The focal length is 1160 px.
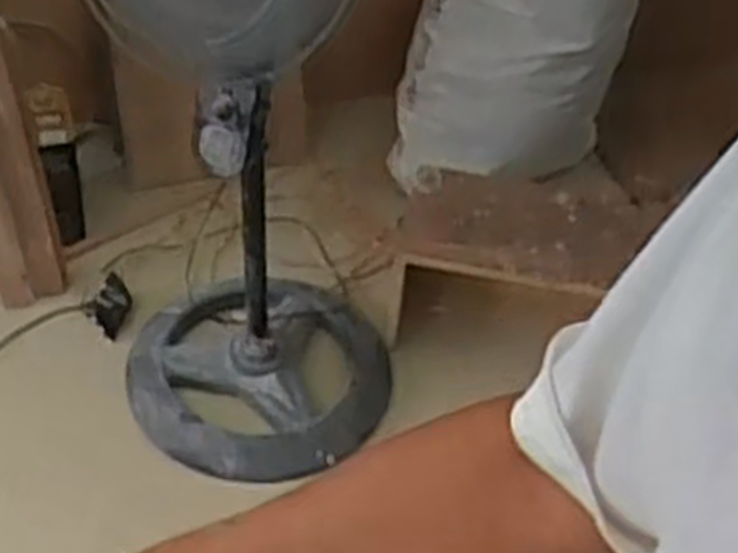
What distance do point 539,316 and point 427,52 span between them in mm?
508

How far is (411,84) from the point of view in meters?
2.041

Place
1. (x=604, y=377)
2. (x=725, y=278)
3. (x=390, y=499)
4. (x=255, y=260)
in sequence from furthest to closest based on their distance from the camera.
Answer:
(x=255, y=260) → (x=390, y=499) → (x=604, y=377) → (x=725, y=278)

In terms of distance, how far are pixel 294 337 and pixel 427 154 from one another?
426 mm

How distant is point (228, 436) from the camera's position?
1.697 metres

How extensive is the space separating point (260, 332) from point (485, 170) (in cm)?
53.8

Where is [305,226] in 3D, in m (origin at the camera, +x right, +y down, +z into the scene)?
(-0.113, -0.087, 2.042)

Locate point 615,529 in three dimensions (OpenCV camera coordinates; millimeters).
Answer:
(83, 87, 418)

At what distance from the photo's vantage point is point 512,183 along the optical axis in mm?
2000

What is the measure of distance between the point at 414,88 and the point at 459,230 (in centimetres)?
36.5

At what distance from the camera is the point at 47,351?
178.0 cm

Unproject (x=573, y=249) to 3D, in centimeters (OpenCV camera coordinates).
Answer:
(29.1, -4.0, 174.9)

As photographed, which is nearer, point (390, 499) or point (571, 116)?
point (390, 499)

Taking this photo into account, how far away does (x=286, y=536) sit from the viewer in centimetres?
54.8

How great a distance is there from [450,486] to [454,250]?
1234 mm

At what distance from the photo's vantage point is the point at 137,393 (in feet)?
5.375

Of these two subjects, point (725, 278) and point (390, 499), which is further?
point (390, 499)

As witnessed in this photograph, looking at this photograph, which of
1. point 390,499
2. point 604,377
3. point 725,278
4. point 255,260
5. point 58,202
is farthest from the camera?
point 58,202

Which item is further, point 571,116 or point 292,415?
point 571,116

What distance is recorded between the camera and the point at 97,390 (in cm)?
178.5

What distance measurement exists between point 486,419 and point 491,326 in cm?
130.7

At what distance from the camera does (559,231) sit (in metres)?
1.777

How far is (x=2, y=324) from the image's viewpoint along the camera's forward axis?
6.081 ft
